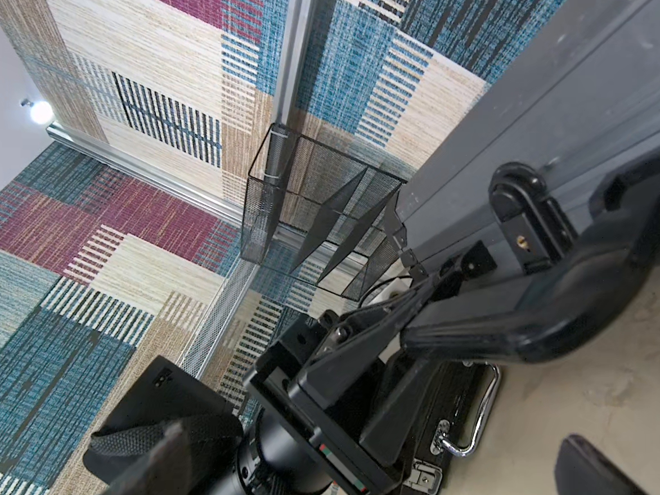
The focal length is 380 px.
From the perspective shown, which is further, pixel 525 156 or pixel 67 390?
pixel 67 390

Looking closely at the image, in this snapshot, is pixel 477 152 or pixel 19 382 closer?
pixel 477 152

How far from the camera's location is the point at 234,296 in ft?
3.155

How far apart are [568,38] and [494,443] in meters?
0.368

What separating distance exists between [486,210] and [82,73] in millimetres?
899

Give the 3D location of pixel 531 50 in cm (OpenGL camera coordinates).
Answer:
(7.6, 6.9, -13.1)

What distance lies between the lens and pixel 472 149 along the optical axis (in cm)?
18.1

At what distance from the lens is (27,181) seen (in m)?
0.978

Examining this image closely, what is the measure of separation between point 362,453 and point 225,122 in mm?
714

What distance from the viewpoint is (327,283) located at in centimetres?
93.8

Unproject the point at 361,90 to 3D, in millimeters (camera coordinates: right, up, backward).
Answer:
(55, 243, -615)

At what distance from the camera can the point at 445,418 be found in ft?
1.374

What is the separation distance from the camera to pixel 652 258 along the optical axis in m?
0.085

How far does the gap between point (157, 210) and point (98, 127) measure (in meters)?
0.218

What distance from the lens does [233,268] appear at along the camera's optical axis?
3.273ft

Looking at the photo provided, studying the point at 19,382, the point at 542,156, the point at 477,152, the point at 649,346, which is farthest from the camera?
the point at 19,382

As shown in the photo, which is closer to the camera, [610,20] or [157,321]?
[610,20]

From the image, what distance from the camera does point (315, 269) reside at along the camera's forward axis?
1049 mm

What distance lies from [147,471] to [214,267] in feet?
3.144

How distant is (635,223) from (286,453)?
0.204 m

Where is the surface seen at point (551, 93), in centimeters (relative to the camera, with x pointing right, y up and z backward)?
(8.2, 5.3, -12.9)

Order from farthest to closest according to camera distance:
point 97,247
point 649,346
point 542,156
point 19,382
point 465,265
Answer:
1. point 97,247
2. point 19,382
3. point 649,346
4. point 465,265
5. point 542,156

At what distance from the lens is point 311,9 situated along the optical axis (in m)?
0.511
